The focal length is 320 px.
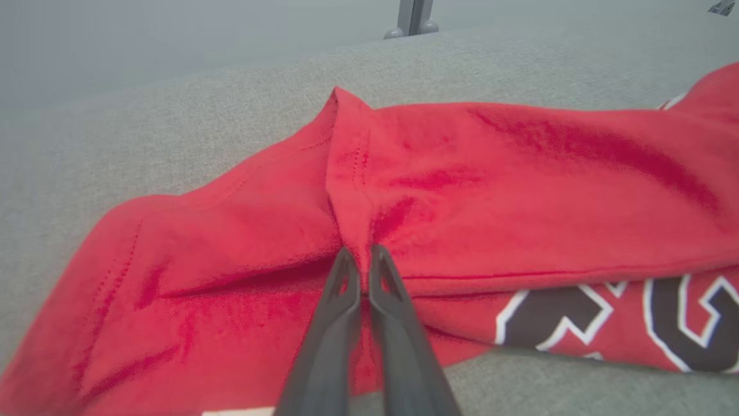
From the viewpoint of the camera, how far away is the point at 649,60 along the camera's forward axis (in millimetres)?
274

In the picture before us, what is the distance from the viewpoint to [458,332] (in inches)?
4.26

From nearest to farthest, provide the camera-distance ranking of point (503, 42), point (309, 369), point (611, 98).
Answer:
point (309, 369) → point (611, 98) → point (503, 42)

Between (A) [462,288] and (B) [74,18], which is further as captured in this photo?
(B) [74,18]

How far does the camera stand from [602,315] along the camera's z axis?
10.8 cm

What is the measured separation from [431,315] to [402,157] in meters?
0.074

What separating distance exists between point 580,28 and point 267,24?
1.328ft

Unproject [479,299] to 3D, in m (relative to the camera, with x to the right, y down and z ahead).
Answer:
(0.039, 0.033, 0.110)

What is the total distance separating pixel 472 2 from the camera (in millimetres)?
601

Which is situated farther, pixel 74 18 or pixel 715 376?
pixel 74 18

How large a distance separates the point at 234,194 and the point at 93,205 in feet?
0.246

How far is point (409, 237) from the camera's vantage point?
4.67 inches

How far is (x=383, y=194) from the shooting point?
129 millimetres

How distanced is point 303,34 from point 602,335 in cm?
54.9

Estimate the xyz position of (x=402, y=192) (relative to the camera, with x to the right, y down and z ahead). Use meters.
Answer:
(0.013, -0.006, 0.131)

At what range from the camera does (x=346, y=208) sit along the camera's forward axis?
11.6cm

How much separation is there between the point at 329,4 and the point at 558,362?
0.548m

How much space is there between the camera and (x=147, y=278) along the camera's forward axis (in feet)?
0.371

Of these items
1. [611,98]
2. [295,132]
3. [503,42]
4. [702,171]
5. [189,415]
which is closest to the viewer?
[189,415]

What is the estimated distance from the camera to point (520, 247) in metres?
0.115

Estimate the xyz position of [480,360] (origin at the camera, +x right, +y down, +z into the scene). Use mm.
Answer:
(41, 56, 111)

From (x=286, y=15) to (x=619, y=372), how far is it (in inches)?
21.79

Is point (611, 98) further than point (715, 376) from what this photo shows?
Yes
